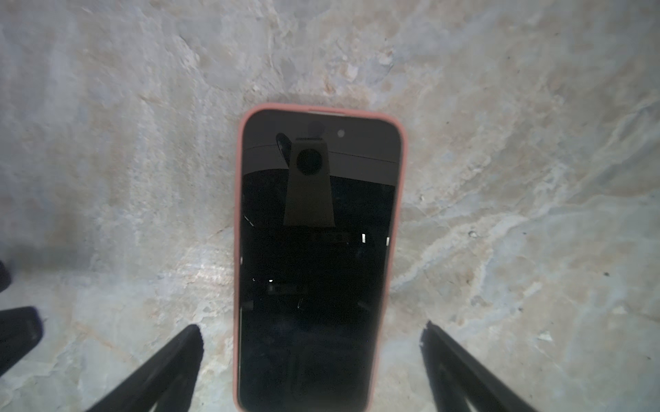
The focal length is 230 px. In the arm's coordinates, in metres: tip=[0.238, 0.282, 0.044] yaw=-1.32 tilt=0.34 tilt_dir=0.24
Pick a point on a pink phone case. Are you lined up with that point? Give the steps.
Pink phone case: at (237, 203)
Spot straight below the gripper: (310, 309)
Offset right in the picture ≈ -0.036 m
Offset up in the picture ≈ 0.049 m
Picture right, in the arm's axes = (cos(yaw), sin(yaw)) = (cos(-1.32), sin(-1.32)) = (0.248, -0.969)
Picture up, in the arm's axes = (-sin(yaw), cos(yaw)) = (0.969, 0.248)
Move = offset right · picture right + offset up · picture up = -0.036 · (0.248, -0.969) + 0.049 · (0.969, 0.248) = (0.039, 0.047) m
New position = tip + move = (0.238, 0.282) + (0.039, 0.047) = (0.277, 0.329) m
Length of the move = √(0.039² + 0.047²) = 0.061 m
Lined up (within 0.02 m)? 0.061 ≥ 0.02, so no
